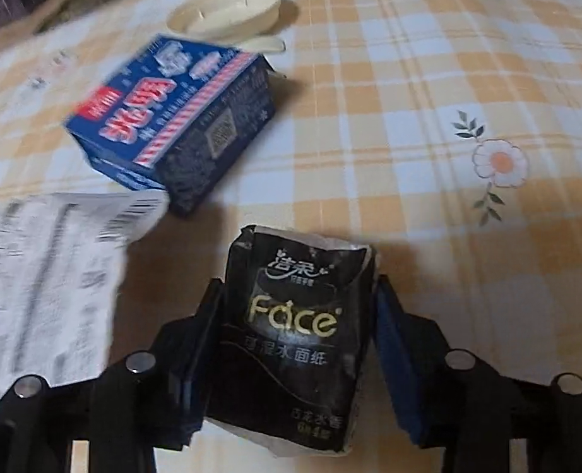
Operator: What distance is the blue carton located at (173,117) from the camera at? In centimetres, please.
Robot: 16.3
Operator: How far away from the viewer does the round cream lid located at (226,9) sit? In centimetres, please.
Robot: 28.5
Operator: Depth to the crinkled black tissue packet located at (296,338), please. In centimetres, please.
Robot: 11.0
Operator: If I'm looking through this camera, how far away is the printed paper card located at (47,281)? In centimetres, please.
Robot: 14.0
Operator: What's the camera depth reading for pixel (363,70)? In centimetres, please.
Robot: 22.0
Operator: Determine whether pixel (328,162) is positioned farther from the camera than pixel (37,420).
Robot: yes
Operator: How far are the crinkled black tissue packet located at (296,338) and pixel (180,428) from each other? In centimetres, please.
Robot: 4.9
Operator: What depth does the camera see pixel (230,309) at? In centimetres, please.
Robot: 11.6
